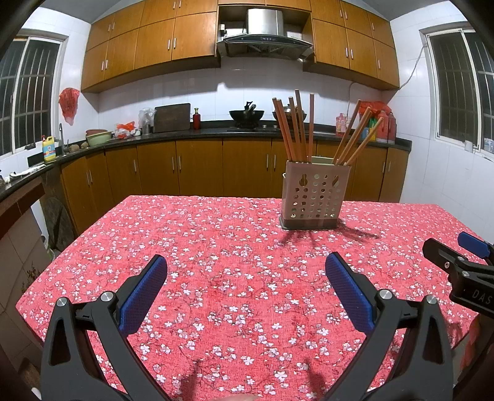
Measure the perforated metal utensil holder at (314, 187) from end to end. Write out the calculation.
Physical size: about 15.8 cm
Edges: (312, 229), (318, 156)
Apparent size = sqrt((318 - 312)^2 + (229 - 156)^2) = 73 px
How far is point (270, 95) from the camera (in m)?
1.796
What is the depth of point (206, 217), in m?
0.436
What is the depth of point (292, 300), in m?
0.224
